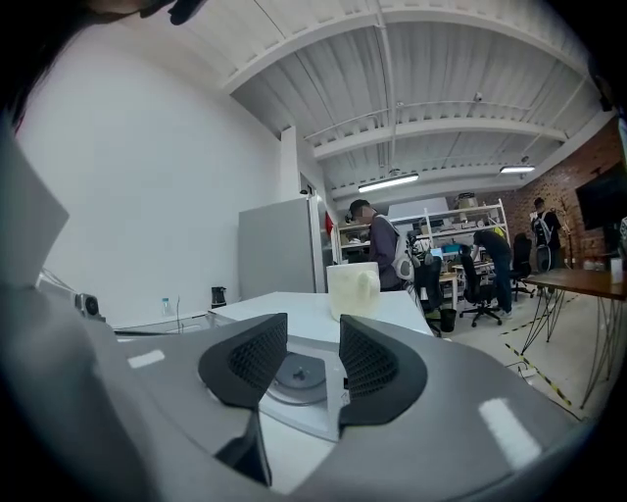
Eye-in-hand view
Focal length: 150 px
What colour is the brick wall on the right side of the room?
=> Reddish brown
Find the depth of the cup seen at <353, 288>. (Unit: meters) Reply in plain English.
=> Roughly 0.19m from the viewpoint.
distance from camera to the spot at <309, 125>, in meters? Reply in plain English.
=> The spot at <309, 125> sits about 1.67m away.
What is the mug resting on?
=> The mug is on a white table or counter.
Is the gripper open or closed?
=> The gripper is open, with a gap between its two jaws.
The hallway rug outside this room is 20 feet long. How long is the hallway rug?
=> 20 feet
